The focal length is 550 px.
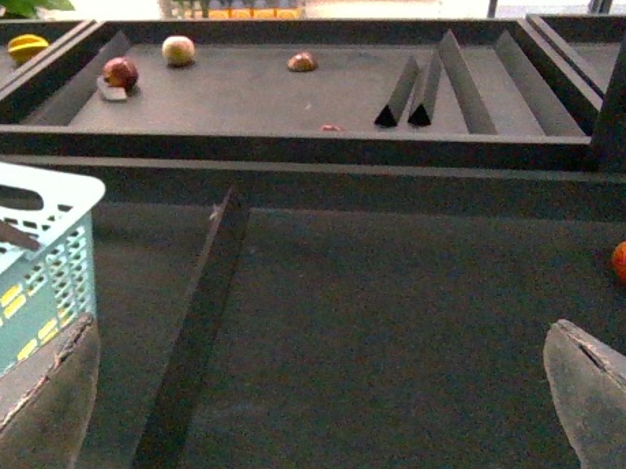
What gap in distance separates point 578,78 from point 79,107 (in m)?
1.07

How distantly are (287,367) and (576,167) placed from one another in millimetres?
606

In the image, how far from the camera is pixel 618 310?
69.0 centimetres

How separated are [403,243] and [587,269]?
0.24 metres

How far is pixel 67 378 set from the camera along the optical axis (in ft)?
0.27

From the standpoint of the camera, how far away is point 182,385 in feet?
1.82

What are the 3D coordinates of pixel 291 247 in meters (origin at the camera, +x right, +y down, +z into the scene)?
(-0.032, 0.018, 0.788)

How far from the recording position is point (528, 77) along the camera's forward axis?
125.1 centimetres

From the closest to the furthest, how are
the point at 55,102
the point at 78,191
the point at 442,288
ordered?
1. the point at 78,191
2. the point at 442,288
3. the point at 55,102

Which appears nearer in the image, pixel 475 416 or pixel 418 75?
pixel 475 416

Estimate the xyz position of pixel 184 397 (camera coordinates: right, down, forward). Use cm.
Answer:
(-13.2, 16.7, 55.4)

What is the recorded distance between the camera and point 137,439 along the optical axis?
1.571 feet

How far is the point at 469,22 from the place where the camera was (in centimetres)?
152.6

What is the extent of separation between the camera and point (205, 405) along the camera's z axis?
56.4cm

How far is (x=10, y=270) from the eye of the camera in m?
0.43

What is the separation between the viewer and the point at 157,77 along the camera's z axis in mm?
1363

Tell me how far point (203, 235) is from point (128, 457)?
38.8 centimetres

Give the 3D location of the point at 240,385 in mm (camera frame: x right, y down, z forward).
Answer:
(-78, 162, 587)

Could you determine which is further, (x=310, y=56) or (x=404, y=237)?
(x=310, y=56)

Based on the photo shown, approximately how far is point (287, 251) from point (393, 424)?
301mm

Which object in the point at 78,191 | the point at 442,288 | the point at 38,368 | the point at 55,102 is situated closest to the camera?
the point at 38,368

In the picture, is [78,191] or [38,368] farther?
[78,191]

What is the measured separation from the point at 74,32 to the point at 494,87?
1.12 meters
